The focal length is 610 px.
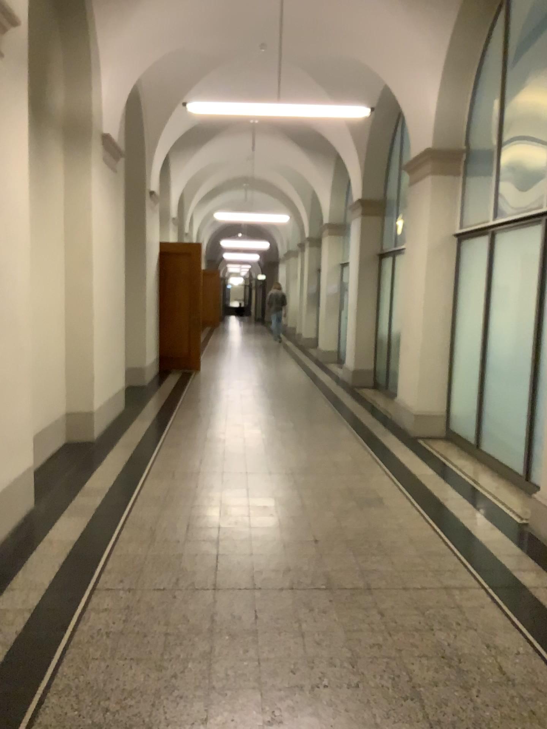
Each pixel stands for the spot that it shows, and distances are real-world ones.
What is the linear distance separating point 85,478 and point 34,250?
1.85 meters

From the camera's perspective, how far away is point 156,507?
13.9 feet

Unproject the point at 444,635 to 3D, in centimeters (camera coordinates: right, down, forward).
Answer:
(76, 123, 276)

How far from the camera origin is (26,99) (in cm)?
372

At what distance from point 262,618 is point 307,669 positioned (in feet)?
1.35

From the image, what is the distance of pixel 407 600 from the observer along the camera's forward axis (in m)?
3.05

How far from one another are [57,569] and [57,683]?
99cm

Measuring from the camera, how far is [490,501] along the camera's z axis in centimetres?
455

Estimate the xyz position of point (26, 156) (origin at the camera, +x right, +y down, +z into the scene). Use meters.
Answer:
(-1.52, -1.25, 3.73)

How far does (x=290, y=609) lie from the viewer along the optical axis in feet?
9.63

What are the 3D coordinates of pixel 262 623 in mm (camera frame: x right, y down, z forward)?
(-58, 1196, 2807)

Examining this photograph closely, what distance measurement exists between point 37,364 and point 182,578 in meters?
2.08

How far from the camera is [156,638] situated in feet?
8.76

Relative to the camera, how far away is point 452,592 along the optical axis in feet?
10.3

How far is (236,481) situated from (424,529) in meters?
1.54

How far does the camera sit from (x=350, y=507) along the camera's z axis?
14.3ft

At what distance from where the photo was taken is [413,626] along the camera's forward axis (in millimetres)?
2822
